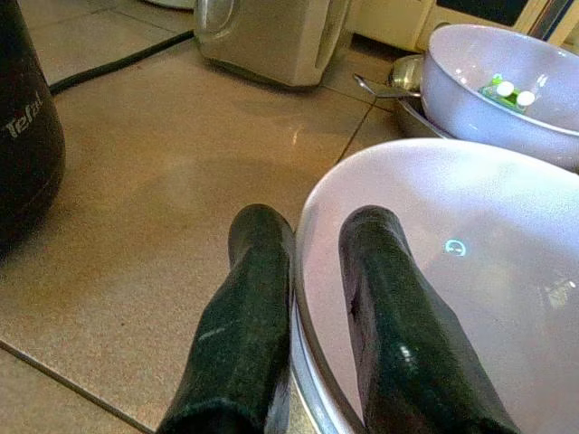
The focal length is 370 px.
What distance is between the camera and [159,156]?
21.9 cm

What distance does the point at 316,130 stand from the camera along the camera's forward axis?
0.888ft

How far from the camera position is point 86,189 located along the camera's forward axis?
190mm

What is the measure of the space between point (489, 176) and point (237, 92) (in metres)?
0.20

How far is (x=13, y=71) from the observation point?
0.14 metres

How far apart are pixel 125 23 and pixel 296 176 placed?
0.26m

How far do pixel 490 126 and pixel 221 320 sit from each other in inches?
7.83

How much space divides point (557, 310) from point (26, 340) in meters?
0.21

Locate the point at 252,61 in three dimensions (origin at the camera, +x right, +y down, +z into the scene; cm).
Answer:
(-2.9, -11.7, 27.4)

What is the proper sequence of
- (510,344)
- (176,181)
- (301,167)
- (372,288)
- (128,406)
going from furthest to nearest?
(301,167)
(176,181)
(510,344)
(128,406)
(372,288)

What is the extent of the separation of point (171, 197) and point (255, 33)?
0.468ft

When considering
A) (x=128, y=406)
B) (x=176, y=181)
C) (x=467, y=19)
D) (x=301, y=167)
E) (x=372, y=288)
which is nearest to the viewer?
(x=372, y=288)

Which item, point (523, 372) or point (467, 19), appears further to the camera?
point (467, 19)

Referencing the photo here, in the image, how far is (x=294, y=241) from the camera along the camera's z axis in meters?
0.10

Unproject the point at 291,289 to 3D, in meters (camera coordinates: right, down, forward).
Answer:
(0.000, 0.015, 0.072)

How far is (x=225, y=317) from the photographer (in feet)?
0.20

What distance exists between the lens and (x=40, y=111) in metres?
0.15

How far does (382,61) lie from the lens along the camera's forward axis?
0.37 metres

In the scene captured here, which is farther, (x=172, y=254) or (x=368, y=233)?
(x=172, y=254)

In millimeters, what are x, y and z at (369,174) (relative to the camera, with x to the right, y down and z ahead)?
(30, -16, 143)

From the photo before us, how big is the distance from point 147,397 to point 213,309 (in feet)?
0.29

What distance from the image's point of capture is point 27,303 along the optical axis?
0.14 m

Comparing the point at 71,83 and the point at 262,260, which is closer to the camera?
the point at 262,260
